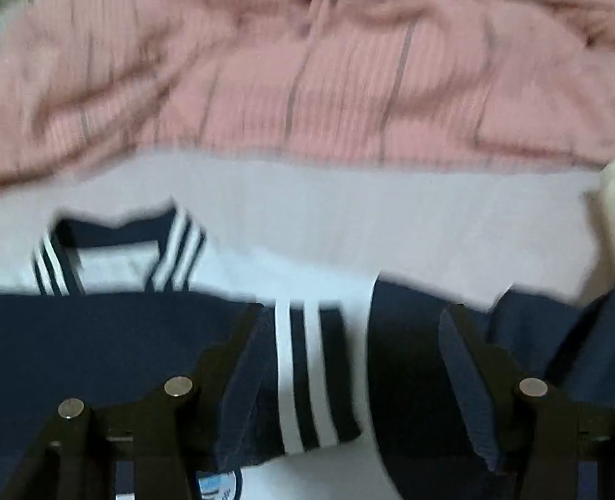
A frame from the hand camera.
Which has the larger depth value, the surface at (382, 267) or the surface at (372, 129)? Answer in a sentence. The surface at (372, 129) is deeper.
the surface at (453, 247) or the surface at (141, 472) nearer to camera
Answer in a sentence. The surface at (141, 472) is closer to the camera.
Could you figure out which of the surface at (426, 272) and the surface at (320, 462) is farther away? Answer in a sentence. The surface at (426, 272) is more distant.
